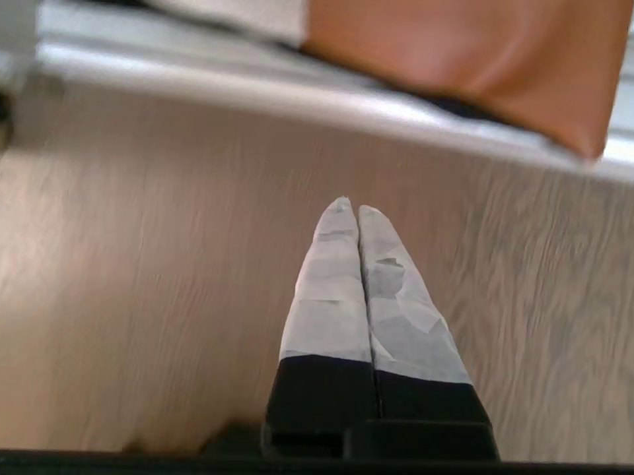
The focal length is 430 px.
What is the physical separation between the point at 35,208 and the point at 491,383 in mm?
635

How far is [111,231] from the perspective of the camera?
1.854ft

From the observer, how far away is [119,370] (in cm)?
59.4

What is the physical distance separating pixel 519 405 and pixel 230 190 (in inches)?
15.53

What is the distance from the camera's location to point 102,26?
1.477 feet

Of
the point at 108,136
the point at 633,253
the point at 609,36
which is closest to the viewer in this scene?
the point at 609,36

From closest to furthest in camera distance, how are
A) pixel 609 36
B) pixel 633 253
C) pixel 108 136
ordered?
pixel 609 36
pixel 633 253
pixel 108 136

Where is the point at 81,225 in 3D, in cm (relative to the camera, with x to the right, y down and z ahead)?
(-32.4, -1.6, 57.9)

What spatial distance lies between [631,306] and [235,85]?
1.423ft

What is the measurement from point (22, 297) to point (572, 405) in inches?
28.98

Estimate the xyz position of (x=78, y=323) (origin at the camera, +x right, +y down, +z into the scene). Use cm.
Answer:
(-34.4, 12.4, 60.6)

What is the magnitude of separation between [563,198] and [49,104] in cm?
63.4

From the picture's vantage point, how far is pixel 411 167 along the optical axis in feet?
1.447

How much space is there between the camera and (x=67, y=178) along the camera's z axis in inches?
22.61

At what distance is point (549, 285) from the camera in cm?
41.6

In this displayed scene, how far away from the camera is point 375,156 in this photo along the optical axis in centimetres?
45.0

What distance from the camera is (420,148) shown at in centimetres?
43.6

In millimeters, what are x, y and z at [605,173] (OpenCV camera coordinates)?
(259, -58, 381)

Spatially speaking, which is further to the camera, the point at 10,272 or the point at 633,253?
the point at 10,272

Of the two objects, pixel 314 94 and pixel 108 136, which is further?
pixel 108 136

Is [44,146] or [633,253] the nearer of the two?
[633,253]

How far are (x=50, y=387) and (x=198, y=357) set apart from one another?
279 mm

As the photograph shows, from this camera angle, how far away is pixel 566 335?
417 millimetres
